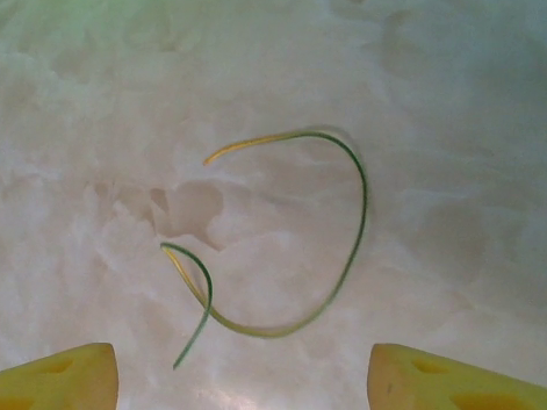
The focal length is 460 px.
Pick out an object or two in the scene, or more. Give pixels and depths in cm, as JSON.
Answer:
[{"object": "marble table", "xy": [473, 72], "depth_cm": 15.2}]

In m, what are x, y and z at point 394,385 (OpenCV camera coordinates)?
(0.021, 0.032, 0.082)

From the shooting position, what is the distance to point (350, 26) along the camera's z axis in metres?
0.17

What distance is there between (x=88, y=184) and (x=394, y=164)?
0.15 m

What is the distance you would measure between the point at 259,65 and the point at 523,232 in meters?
0.11

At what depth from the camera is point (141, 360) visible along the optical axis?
0.662 feet

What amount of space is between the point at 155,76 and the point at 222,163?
2.29 inches

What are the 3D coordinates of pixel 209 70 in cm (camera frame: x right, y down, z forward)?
(-2.8, -5.9, 19.7)

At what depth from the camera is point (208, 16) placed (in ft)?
0.65

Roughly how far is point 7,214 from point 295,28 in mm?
191

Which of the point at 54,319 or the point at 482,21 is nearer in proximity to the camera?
the point at 482,21

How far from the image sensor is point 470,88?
0.15 m

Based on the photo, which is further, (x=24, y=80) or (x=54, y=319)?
(x=24, y=80)

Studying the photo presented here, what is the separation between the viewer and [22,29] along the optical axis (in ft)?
0.84

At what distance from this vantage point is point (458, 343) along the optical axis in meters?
0.15

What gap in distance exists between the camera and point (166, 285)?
0.652 ft

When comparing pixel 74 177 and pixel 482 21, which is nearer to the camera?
pixel 482 21

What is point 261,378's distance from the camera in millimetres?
177
